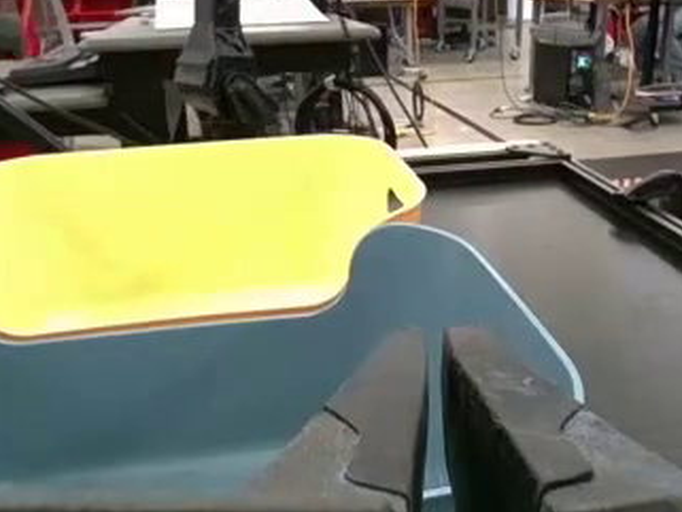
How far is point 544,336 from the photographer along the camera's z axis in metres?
0.227

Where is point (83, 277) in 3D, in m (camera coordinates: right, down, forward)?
(-0.196, 0.016, 0.530)

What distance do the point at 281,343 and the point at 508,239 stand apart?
35.9 centimetres

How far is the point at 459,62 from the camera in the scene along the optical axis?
4904 millimetres

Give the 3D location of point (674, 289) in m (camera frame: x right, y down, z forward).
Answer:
(0.270, 0.027, 0.547)

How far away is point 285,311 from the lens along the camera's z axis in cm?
35.0

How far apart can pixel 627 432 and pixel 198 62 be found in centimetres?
51.9

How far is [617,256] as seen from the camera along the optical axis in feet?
1.998

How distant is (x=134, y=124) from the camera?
1180mm

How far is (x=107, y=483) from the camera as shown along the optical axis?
0.351m

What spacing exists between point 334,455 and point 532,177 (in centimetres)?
79.4

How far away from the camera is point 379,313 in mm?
346

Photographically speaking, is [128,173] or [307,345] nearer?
[307,345]

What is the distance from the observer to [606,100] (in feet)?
14.254

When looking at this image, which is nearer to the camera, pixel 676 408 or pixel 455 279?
pixel 455 279

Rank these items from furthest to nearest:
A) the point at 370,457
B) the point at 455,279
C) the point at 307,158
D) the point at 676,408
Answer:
the point at 307,158, the point at 676,408, the point at 455,279, the point at 370,457

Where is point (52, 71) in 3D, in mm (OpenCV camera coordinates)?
(-484, -310, 1151)

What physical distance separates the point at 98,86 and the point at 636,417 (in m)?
1.029

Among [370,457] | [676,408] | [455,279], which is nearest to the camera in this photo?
[370,457]

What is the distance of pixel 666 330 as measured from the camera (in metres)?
0.490

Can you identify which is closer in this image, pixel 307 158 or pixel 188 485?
pixel 188 485

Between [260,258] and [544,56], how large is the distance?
432.6 cm

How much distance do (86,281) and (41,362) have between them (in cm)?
20.3
